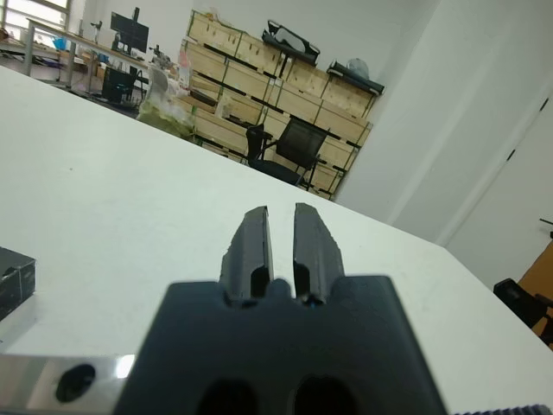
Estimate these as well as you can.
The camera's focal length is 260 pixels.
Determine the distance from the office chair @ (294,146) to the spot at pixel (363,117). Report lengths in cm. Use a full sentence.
Measured in 3D, the distance from the office chair @ (294,146) to the spot at pixel (363,117) is 85.1 centimetres.
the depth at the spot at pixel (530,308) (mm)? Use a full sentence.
The spot at pixel (530,308) is at a depth of 879 millimetres.
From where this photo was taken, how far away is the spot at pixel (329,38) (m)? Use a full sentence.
The spot at pixel (329,38) sits 2.586 metres from the camera.
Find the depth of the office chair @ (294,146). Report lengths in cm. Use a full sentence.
Relative to the camera, the office chair @ (294,146) sits at a depth of 234.1 centimetres.
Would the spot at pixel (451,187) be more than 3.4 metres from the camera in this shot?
no
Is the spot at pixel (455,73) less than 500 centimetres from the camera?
yes
